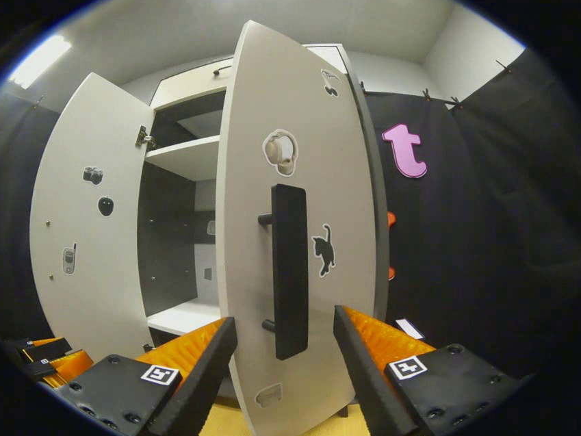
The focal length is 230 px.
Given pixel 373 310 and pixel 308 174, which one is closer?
pixel 308 174

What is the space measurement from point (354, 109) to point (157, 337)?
2.380ft

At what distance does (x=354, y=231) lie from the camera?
0.260 metres

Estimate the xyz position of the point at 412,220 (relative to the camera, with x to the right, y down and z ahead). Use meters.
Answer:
(0.468, 0.010, 0.742)

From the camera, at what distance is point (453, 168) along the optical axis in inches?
29.21

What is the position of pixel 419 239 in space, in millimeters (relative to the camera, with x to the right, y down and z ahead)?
(496, 90, 729)

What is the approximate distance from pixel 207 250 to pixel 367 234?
529 mm

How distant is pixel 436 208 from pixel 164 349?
932 millimetres

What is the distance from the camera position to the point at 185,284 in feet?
1.931

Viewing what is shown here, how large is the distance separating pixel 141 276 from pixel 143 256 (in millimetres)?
57

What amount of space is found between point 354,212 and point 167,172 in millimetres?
514

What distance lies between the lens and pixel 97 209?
289 millimetres

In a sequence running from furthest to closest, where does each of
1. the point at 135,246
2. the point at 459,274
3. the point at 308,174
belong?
1. the point at 459,274
2. the point at 135,246
3. the point at 308,174

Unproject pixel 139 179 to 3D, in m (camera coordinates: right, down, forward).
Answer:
(-0.349, -0.103, 0.409)

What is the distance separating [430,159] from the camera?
76.5cm

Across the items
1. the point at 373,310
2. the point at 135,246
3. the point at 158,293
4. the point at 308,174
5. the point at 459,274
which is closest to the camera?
the point at 308,174

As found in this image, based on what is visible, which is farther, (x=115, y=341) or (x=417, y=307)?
(x=417, y=307)

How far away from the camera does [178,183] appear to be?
1.899 feet

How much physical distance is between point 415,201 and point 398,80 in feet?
2.935

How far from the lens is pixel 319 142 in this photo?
232 mm

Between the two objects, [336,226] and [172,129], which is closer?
[336,226]

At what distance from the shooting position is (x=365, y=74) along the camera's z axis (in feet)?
3.126

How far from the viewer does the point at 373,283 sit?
29.0 centimetres
